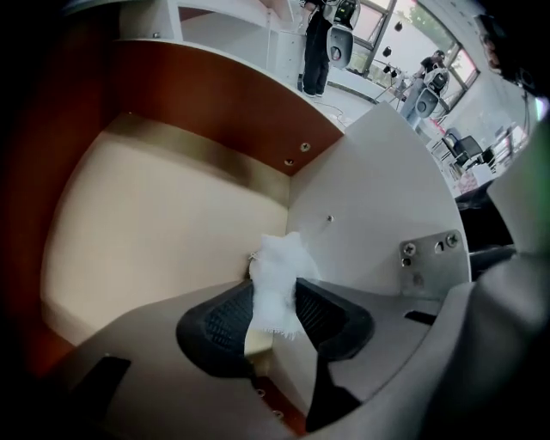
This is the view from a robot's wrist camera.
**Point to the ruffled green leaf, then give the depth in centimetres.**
no ruffled green leaf in view

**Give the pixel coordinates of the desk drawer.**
(155, 224)

